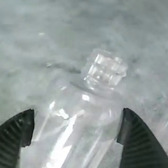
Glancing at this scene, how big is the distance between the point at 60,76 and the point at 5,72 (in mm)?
41

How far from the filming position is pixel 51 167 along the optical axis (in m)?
0.209

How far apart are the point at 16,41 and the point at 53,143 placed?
0.096 metres

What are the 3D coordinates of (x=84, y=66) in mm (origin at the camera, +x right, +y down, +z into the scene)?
(0, -13, 178)

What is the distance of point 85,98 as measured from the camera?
0.624 feet

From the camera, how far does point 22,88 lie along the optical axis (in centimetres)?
18.3

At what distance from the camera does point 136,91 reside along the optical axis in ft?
0.630

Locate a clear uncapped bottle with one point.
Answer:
(80, 126)

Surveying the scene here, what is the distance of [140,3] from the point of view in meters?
0.160

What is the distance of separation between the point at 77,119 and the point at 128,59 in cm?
6.4

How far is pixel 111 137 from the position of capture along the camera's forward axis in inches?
8.01

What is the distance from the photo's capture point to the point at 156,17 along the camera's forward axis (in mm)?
165

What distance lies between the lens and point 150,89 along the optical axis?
0.631 ft

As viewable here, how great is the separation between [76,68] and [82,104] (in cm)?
3.2

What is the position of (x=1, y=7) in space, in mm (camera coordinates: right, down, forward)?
(-54, -51, 153)
